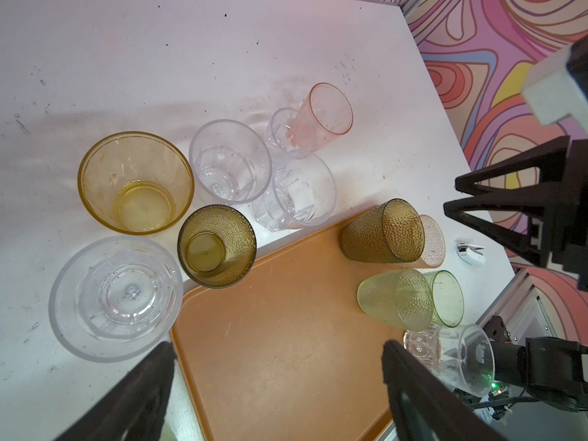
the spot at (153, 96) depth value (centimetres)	29.8
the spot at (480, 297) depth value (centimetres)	54.8
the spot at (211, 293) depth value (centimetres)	28.4
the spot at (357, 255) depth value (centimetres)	36.4
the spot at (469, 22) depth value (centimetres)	61.4
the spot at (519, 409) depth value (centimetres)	51.9
